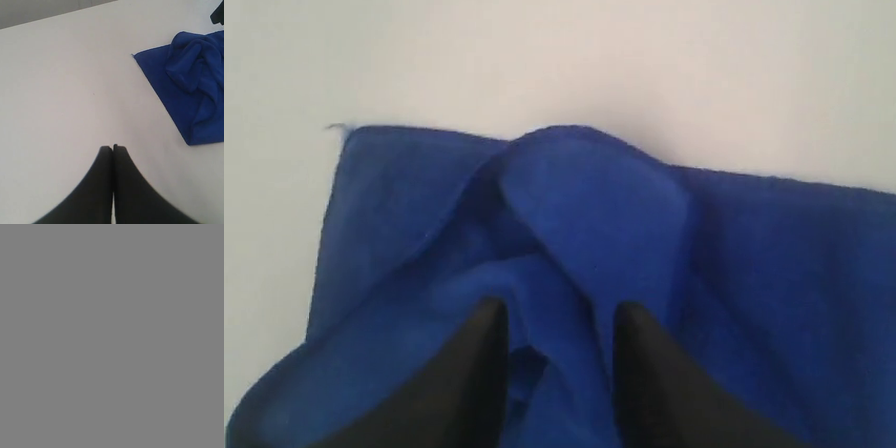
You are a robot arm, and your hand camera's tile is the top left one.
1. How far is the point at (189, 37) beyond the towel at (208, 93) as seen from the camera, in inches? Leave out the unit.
3.9
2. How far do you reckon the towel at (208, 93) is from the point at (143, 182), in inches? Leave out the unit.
17.7
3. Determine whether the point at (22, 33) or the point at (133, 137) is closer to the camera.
point at (133, 137)
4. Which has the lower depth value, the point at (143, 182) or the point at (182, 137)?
point at (143, 182)
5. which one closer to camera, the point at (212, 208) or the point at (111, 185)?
point at (111, 185)
